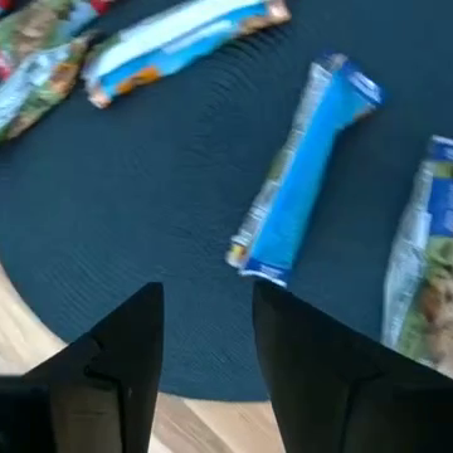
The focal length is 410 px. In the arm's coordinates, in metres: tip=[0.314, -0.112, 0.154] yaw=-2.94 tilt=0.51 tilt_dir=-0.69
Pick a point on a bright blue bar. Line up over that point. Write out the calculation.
Bright blue bar: at (303, 170)
Spot straight below the gripper: (272, 269)
Offset right in the picture ≈ 0.019 m
Offset up in the picture ≈ 0.059 m
Picture right, in the arm's axes = (cos(yaw), sin(yaw)) = (cos(-2.94), sin(-2.94)) = (-0.980, -0.200)
Picture up, in the arm's axes = (-sin(yaw), cos(yaw)) = (0.200, -0.980)
Move = offset right × picture right + offset up × picture up = 0.019 × (-0.980, -0.200) + 0.059 × (0.200, -0.980) = (-0.007, -0.062) m
New position = tip + move = (0.314, -0.112) + (-0.007, -0.062) = (0.307, -0.174) m
Length of the move = √((-0.007)² + (-0.062)²) = 0.062 m
Lined up already (within 0.02 m)? 0.062 ≥ 0.02, so no
